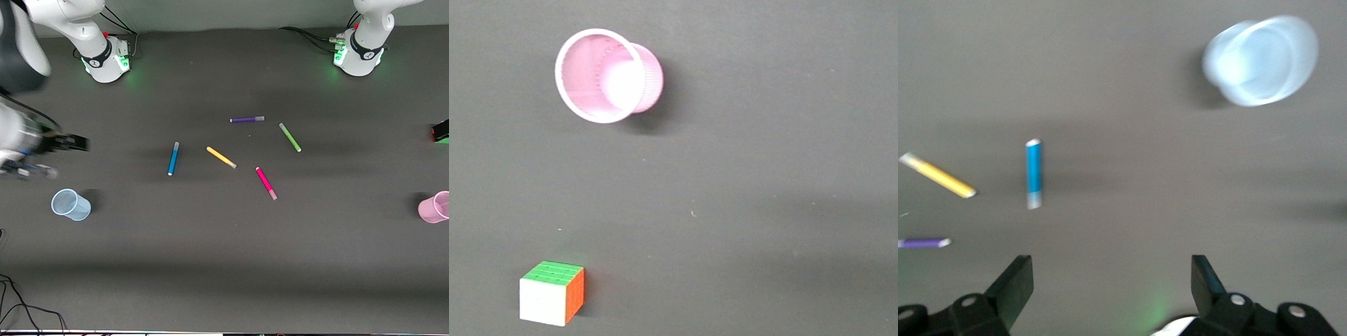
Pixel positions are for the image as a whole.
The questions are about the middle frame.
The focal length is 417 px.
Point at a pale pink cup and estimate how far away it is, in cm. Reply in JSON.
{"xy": [610, 74], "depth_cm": 48.8}
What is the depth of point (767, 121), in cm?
50.6
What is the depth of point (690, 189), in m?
0.539
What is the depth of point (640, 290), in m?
0.586
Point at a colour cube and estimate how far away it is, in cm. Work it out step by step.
Pixel: (552, 292)
Edges: (519, 288), (584, 298)
Apparent span = sqrt((584 - 519)^2 + (298 - 288)^2) = 66 px
Real span ≈ 8.6 cm
Distance from the camera = focal length * real span / apparent span = 417 * 8.6 / 66 = 54.3 cm
